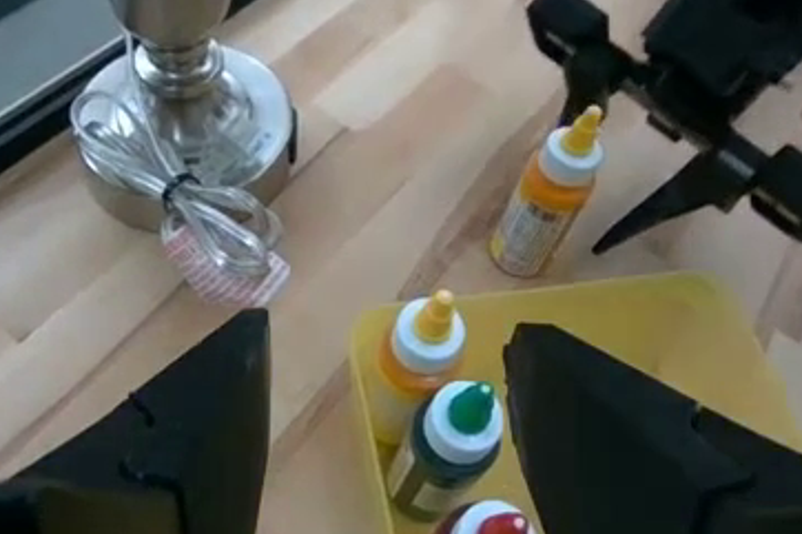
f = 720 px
A vertical line starts at the photo's centre and slides sideways. To reach a side edge without ever crossing the yellow bottle located at (550, 198), which way should it slide, right or left? left
Swiping the yellow bottle located at (550, 198) away from the gripper: left or right, from the camera's view? right
